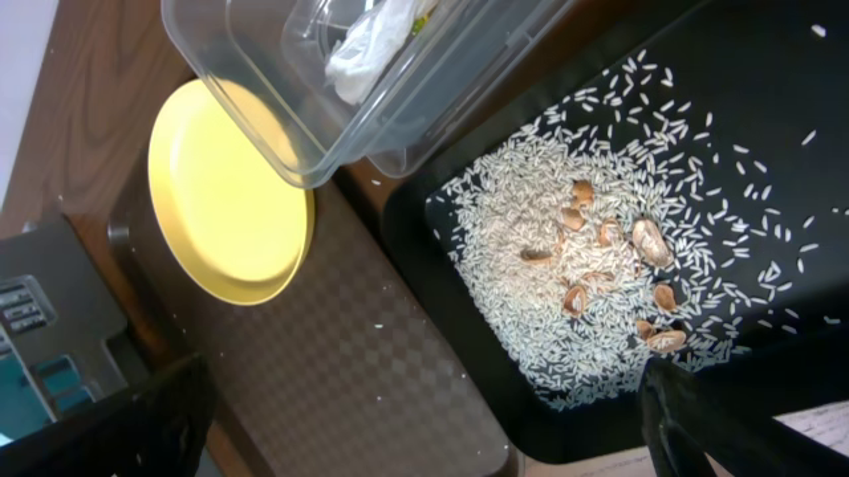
- If we moved the yellow plate @ <234, 216> instead of the camera, which way sideways would it need to go to be horizontally centred in the photo?
= right
- Image-space vertical direction of the black tray @ <730, 39> relative to the yellow plate @ <234, 216>: up or down?
= up
- To keep away from the black tray @ <730, 39>, should the gripper head left or head right?
= left
- What depth direction, closer to the camera or farther from it, takes the yellow plate @ <234, 216> to the black tray @ <730, 39>?
= closer
